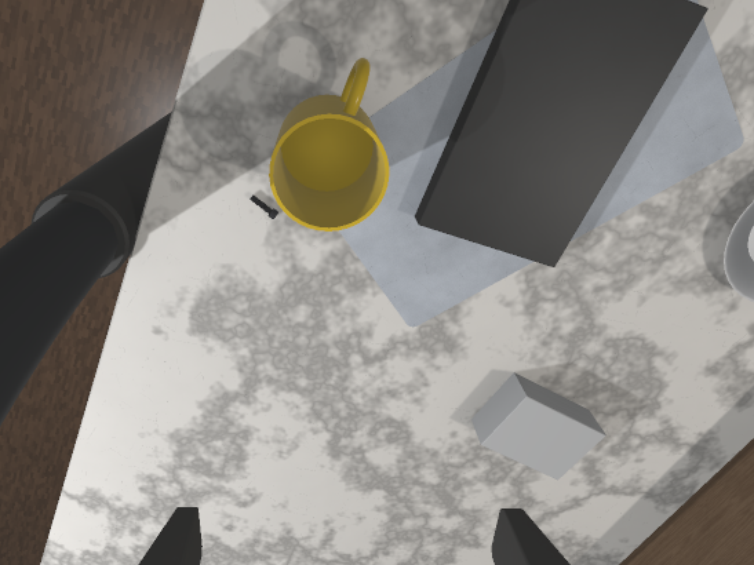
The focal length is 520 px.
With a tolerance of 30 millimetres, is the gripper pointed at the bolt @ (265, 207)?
no
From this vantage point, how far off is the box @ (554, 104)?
The depth is 419 millimetres.
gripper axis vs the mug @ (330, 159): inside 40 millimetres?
yes
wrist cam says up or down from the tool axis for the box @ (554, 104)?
Go up.
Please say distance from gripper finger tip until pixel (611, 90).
Around 433 millimetres to pixel (611, 90).
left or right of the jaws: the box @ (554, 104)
Right.
